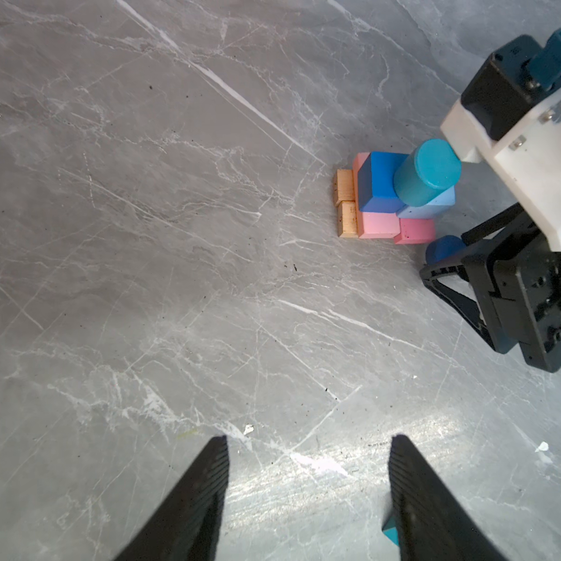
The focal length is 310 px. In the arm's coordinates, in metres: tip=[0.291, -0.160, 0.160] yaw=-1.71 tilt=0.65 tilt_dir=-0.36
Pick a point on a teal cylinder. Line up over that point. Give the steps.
Teal cylinder: at (425, 169)
Going straight down, the gripper lands at: (273, 381)
Offset right in the image ≈ 0.079 m
Offset up in the image ≈ 0.120 m
Image right, in the arm's axes = (cos(yaw), sin(yaw)) = (cos(-1.71), sin(-1.71)) = (-0.139, -0.990)
Image up, in the arm's axes = (-sin(yaw), cos(yaw)) = (0.990, -0.139)
Move = offset right × image right + offset up × image up = 0.079 × (-0.139, -0.990) + 0.120 × (0.990, -0.139) = (0.108, -0.095) m
Target = tip + move = (0.291, -0.160) + (0.108, -0.095) = (0.399, -0.255) m
Distance to move = √(0.108² + (-0.095)²) = 0.144 m
Lined up to begin with (within 0.02 m)? 0.144 ≥ 0.02, so no
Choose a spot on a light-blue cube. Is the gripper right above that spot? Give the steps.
Light-blue cube: at (431, 206)
Going straight down, the gripper lands at: (273, 381)
Offset right in the image ≈ 0.100 m
Offset up in the image ≈ 0.113 m
Image right, in the arm's axes = (cos(yaw), sin(yaw)) = (cos(-1.71), sin(-1.71)) = (-0.139, -0.990)
Image up, in the arm's axes = (-sin(yaw), cos(yaw)) = (0.990, -0.139)
Move = offset right × image right + offset up × image up = 0.100 × (-0.139, -0.990) + 0.113 × (0.990, -0.139) = (0.098, -0.115) m
Target = tip + move = (0.291, -0.160) + (0.098, -0.115) = (0.389, -0.275) m
Distance to move = √(0.098² + (-0.115)²) = 0.151 m
Lined up (within 0.02 m)? 0.151 ≥ 0.02, so no
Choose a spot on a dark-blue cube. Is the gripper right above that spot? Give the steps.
Dark-blue cube: at (380, 183)
Going straight down, the gripper lands at: (273, 381)
Offset right in the image ≈ 0.063 m
Offset up in the image ≈ 0.125 m
Image right, in the arm's axes = (cos(yaw), sin(yaw)) = (cos(-1.71), sin(-1.71)) = (-0.139, -0.990)
Image up, in the arm's axes = (-sin(yaw), cos(yaw)) = (0.990, -0.139)
Move = offset right × image right + offset up × image up = 0.063 × (-0.139, -0.990) + 0.125 × (0.990, -0.139) = (0.115, -0.080) m
Target = tip + move = (0.291, -0.160) + (0.115, -0.080) = (0.406, -0.240) m
Distance to move = √(0.115² + (-0.080)²) = 0.140 m
Lined up (within 0.02 m)? 0.140 ≥ 0.02, so no
